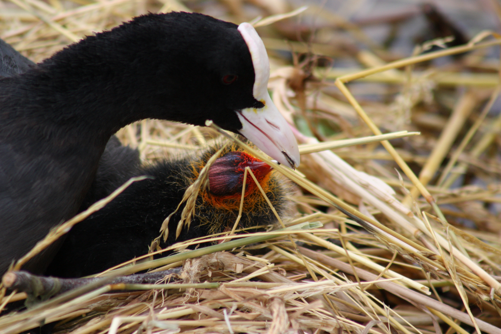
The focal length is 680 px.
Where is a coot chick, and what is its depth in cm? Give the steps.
Position in the image: (162, 200)
Edges: (47, 270), (280, 174)
Size in pixels = sqrt((280 - 47)**2 + (270 - 174)**2) = 252 px
True size ~ 8.0 cm
Depth = focal length * true size / size in pixels = 680 * 8.0 / 252 = 21.6 cm
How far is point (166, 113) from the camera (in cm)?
20.5
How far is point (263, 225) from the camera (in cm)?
22.1
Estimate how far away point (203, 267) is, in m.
0.197
